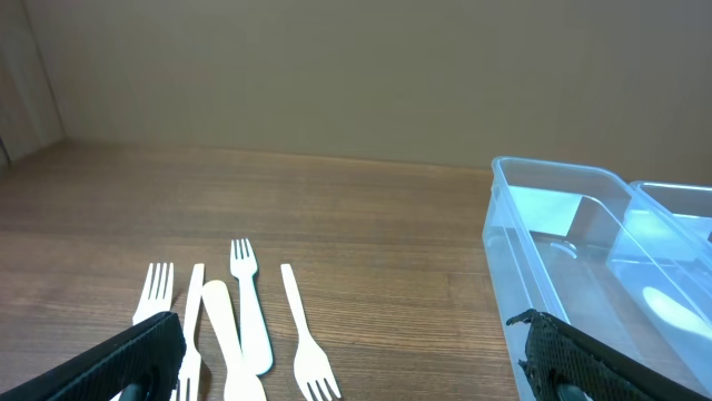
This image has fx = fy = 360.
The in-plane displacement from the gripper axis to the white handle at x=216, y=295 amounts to 12.5 centimetres left and 14.5 centimetres down.
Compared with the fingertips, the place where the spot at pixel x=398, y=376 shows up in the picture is lower.
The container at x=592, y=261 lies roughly 41.6 centimetres from the fingertips.
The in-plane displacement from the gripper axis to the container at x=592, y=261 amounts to 26.9 centimetres right and 16.9 centimetres down.
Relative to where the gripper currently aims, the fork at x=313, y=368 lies 3.2 centimetres left and 15.8 centimetres down.
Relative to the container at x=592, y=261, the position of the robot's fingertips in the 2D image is lower.
